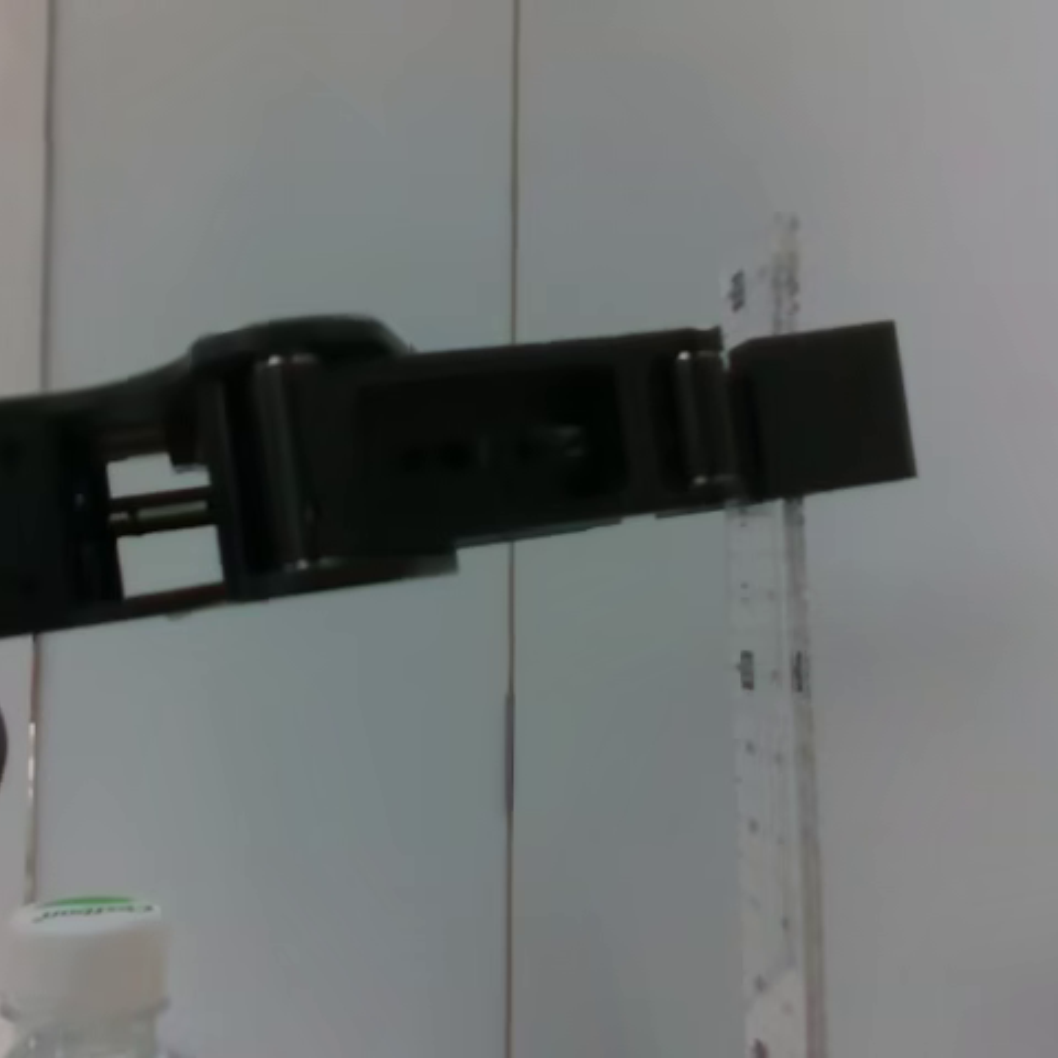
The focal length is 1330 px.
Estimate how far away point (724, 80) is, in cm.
46.8
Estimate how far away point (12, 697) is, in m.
0.822
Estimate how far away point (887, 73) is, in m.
0.423
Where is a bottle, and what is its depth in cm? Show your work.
Pixel: (84, 970)
Opposite edges: (5, 977), (166, 977)
Apparent span = 166 - 5 = 161 px
Physical span ≈ 3.1 cm
Distance = focal length × physical span / apparent span = 1330 × 3.1 / 161 = 25.6 cm
